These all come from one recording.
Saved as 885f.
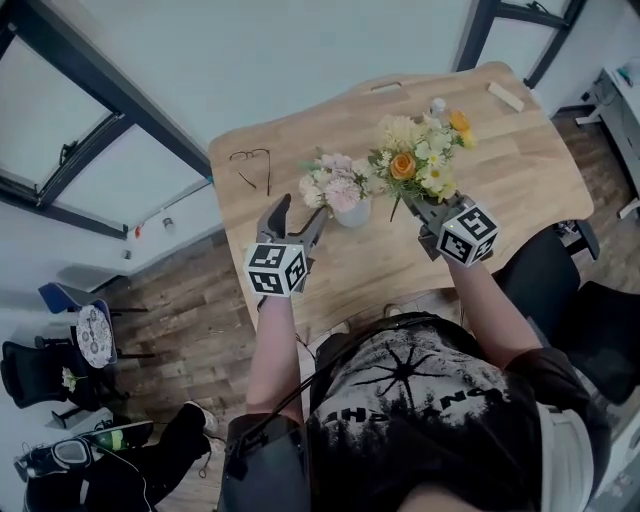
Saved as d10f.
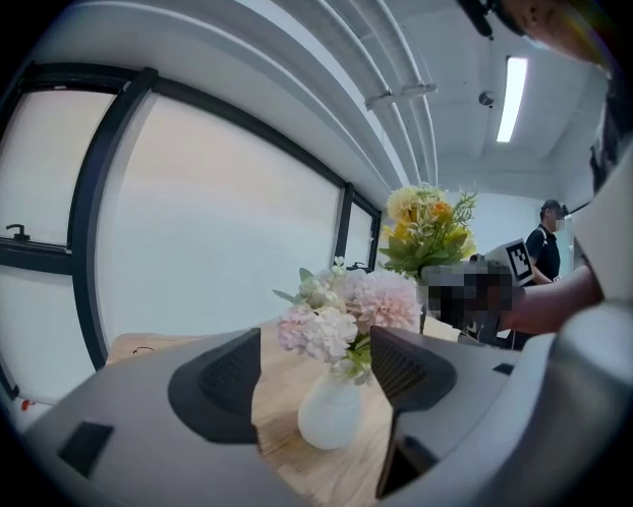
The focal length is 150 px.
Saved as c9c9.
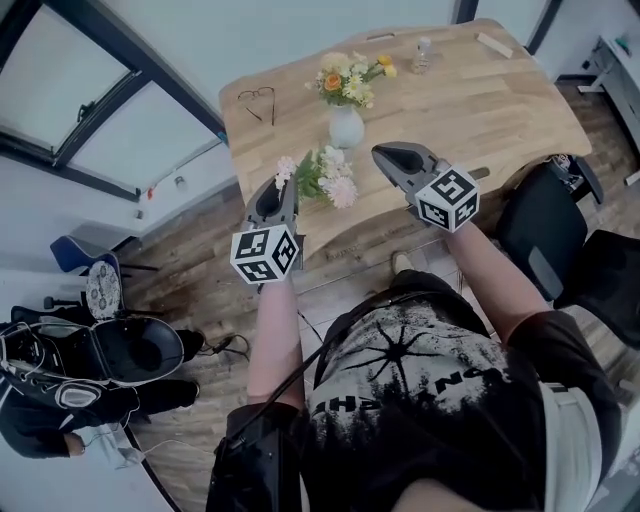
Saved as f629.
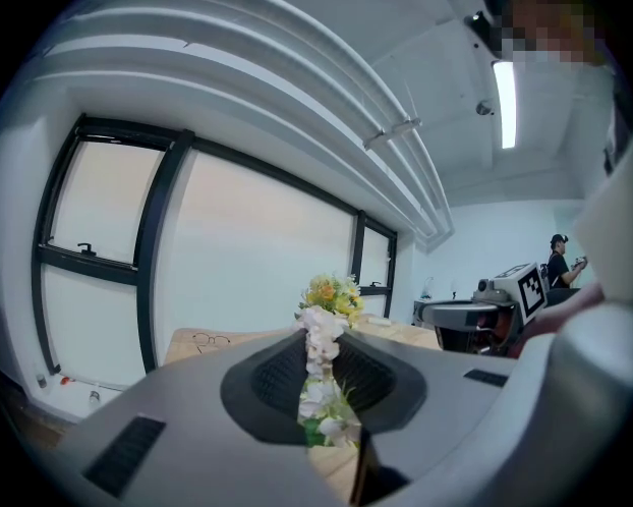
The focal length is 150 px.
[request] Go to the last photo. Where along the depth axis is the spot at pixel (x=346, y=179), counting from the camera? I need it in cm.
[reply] 111.5 centimetres
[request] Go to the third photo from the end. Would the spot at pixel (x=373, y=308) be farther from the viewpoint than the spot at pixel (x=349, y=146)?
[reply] no
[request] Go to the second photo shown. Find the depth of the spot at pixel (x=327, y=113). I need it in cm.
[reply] 72.8 centimetres
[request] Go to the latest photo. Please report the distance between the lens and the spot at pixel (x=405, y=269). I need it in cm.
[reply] 201.4 centimetres
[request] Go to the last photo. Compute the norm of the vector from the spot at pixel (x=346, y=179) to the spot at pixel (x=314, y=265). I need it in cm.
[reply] 75.5 centimetres
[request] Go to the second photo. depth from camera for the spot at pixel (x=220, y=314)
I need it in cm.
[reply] 74.8 centimetres
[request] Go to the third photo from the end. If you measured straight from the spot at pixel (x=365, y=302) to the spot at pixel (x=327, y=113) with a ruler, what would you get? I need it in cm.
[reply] 107.1 centimetres
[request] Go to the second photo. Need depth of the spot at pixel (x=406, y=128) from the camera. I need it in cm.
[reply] 176.4 centimetres
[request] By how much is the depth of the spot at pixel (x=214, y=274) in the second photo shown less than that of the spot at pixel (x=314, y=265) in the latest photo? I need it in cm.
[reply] 61.5 centimetres
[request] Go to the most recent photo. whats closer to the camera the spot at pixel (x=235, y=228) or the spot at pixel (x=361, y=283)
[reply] the spot at pixel (x=235, y=228)
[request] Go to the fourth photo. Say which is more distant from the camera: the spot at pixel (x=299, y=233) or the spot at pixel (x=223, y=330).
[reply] the spot at pixel (x=299, y=233)
